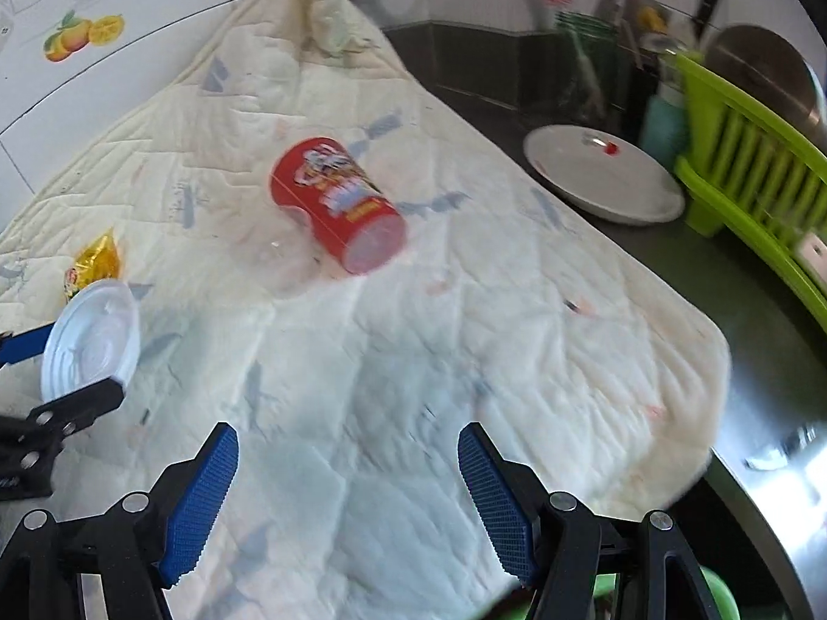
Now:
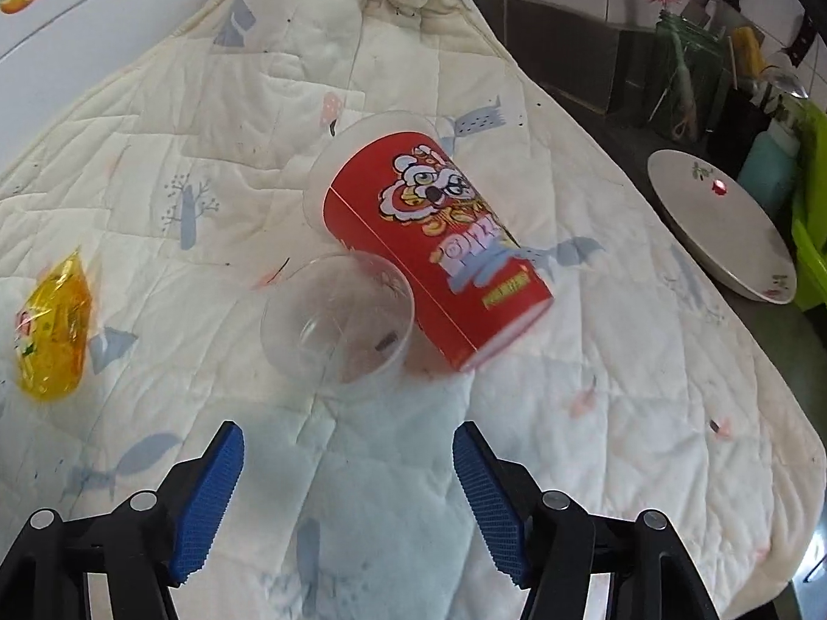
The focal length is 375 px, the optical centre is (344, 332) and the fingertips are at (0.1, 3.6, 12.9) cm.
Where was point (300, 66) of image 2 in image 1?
[258, 103]
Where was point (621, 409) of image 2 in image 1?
[474, 292]
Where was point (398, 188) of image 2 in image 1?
[306, 168]
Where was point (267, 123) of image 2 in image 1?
[238, 141]
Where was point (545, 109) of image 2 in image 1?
[434, 110]
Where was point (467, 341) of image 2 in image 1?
[343, 244]
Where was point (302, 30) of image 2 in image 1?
[257, 78]
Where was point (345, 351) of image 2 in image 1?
[286, 274]
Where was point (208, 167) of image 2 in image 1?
[201, 173]
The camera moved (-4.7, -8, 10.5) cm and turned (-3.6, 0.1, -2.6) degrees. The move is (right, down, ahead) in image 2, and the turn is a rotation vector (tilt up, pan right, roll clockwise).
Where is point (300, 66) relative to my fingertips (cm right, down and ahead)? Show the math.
Same point in image 1: (258, 103)
Lens distortion: too large to triangulate
Depth by eye: about 19.1 cm
Right of the camera: about -2.7 cm
Down from the camera: about -16.7 cm
From the fingertips = (right, down, depth) - fingertips = (-2.7, -16.7, 19.1) - (0.1, 3.6, 12.9) = (-2.8, -20.3, 6.2) cm
Is that point where the fingertips would close? no
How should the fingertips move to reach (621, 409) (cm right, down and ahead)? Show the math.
Same point in image 1: (474, 292)
Lens distortion: too large to triangulate
Depth by eye: about 15.0 cm
Right of the camera: about 14.1 cm
Down from the camera: about 3.9 cm
From the fingertips = (right, down, depth) - fingertips = (14.1, 3.9, 15.0) - (0.1, 3.6, 12.9) = (14.0, 0.3, 2.1) cm
Is that point where the fingertips would close? no
